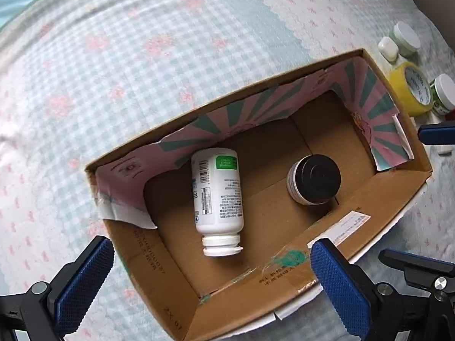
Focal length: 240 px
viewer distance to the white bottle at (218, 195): 23 cm
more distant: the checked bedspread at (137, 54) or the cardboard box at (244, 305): the checked bedspread
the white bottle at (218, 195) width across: 5 cm
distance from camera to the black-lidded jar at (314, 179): 23 cm
